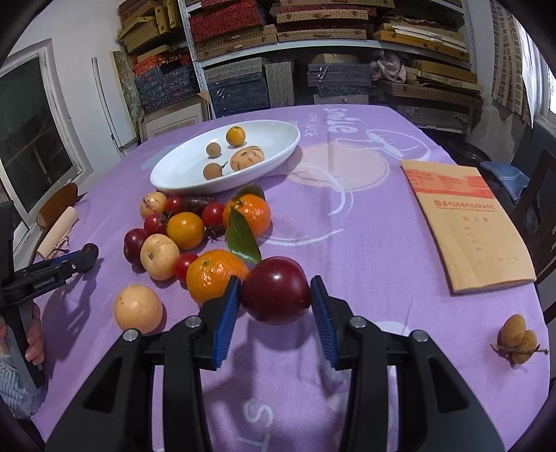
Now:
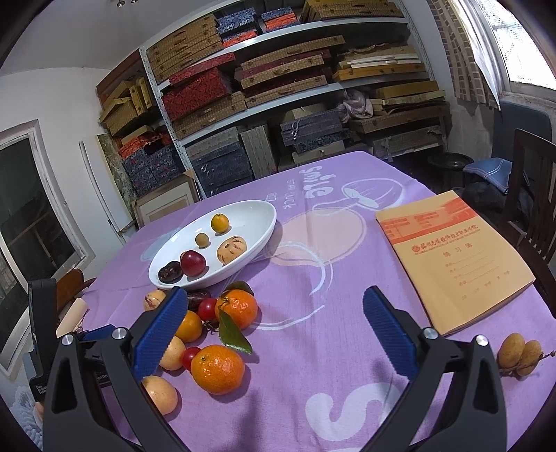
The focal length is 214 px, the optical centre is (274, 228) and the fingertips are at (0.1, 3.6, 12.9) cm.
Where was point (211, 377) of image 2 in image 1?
[210, 286]
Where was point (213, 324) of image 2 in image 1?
[217, 231]
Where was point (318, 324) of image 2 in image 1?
[336, 245]
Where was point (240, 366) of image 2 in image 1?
[247, 277]
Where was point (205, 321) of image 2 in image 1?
[208, 226]
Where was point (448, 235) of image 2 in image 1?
[468, 204]
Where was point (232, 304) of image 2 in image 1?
[245, 207]
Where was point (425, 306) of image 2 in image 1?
[443, 256]
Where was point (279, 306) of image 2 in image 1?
[293, 222]
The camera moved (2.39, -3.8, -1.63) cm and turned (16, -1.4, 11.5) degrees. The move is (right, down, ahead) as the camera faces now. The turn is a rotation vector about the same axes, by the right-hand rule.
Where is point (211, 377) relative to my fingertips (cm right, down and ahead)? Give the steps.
In image 1: (210, 286)
Lens distortion: too large to triangulate
Depth by eye ≈ 13.6 cm
Right of the camera ≈ -5.1 cm
Down from the camera ≈ 12.0 cm
Offset = (right, down, depth) − fingertips = (-5.1, 12.0, 13.6) − (0.1, 3.6, 12.9) = (-5.2, 8.4, 0.7) cm
Would closing now pinch that exact spot? no
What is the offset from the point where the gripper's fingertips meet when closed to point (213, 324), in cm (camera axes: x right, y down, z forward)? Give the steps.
In image 1: (217, 231)
Lens distortion: too large to triangulate
Depth by eye ≈ 22.6 cm
Right of the camera ≈ -7.1 cm
Down from the camera ≈ 11.2 cm
Offset = (right, down, depth) − fingertips = (-7.1, 11.2, 22.6) − (0.1, 3.6, 12.9) = (-7.2, 7.6, 9.7) cm
Would closing now pinch that exact spot? no
